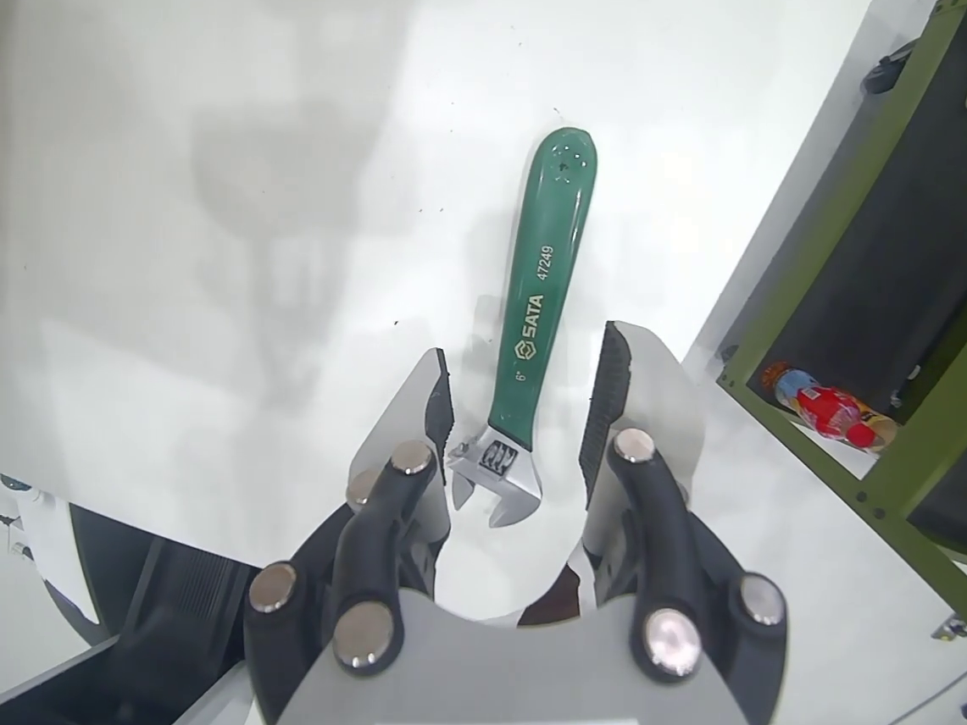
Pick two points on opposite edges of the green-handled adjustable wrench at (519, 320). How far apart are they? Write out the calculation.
Real span ≈ 13.3 cm
Opposite edges: (491, 491), (552, 132)
Apparent span = √((552 − 491)² + (491 − 132)²) = 364 px
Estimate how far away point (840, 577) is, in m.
1.07
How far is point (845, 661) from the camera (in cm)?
123.0
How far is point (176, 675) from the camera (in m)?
0.56
